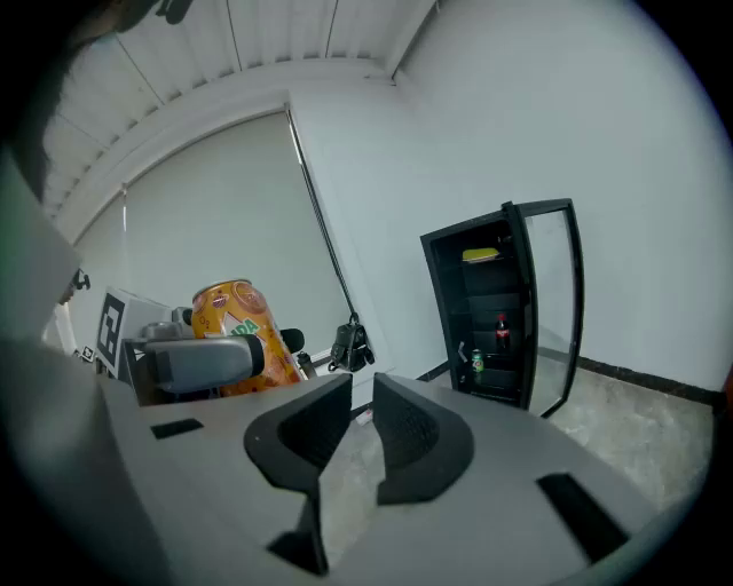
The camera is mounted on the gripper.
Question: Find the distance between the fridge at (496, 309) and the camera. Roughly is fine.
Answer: 80 cm or so.

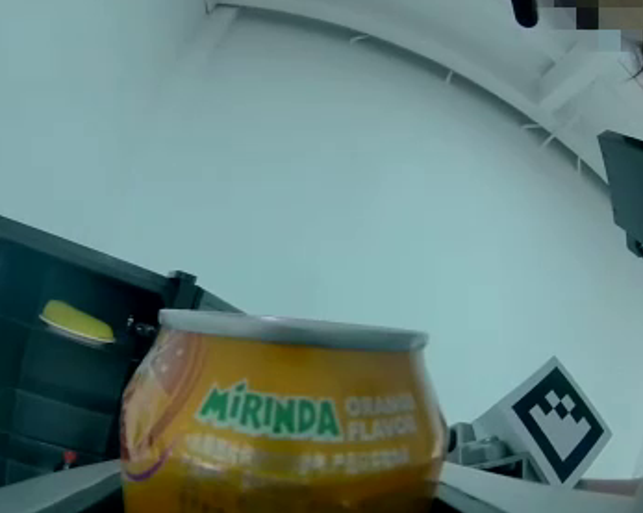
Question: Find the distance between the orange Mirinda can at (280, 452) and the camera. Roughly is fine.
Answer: 5 cm or so.

